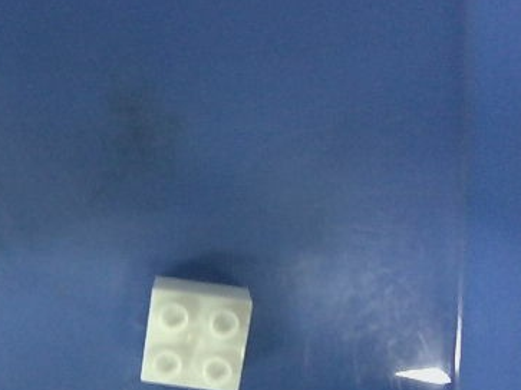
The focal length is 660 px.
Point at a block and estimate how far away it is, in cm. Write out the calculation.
Position in the image: (198, 323)
Edge pixels: (189, 387), (204, 283)
Apparent size = sqrt((204 - 189)**2 + (387 - 283)**2) = 105 px
True size ~ 3.9 cm
Depth = focal length * true size / apparent size = 660 * 3.9 / 105 = 24.5 cm
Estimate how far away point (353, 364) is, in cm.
27.0
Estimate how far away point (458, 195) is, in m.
0.248
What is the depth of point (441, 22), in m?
0.240
